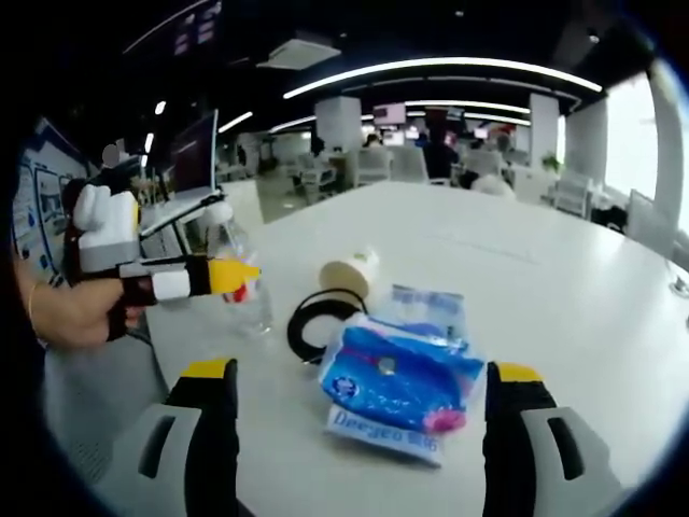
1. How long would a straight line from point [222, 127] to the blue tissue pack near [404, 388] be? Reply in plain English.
They're about 6.81 metres apart.
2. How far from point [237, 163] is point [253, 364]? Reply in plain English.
Just about 6.18 metres.
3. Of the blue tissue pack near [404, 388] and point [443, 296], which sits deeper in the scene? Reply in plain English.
Point [443, 296] sits farther back.
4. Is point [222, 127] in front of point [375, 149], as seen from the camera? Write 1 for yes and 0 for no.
0
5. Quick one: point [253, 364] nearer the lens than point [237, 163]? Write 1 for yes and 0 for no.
1
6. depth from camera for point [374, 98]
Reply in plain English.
Around 4.85 metres.
